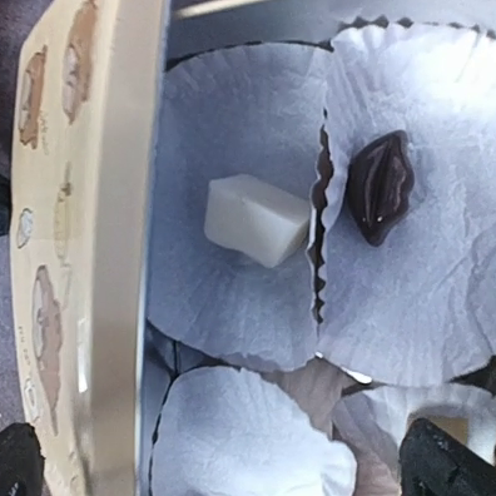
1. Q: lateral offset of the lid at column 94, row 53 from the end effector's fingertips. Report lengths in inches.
left: 1 in
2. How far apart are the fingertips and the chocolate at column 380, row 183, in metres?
0.08 m
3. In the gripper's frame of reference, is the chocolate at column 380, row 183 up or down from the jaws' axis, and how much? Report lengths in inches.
up: 2 in
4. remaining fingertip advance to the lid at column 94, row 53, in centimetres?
3 cm
